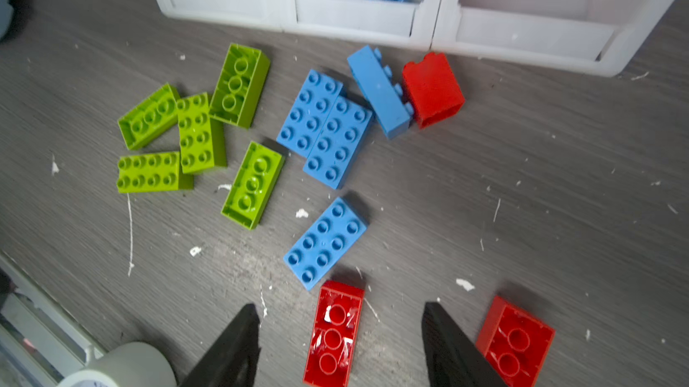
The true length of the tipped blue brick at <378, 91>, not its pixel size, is 6.6 cm.
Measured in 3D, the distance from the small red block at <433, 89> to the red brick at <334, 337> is 18.3 cm.
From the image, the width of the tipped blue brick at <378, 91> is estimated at 2.2 cm.
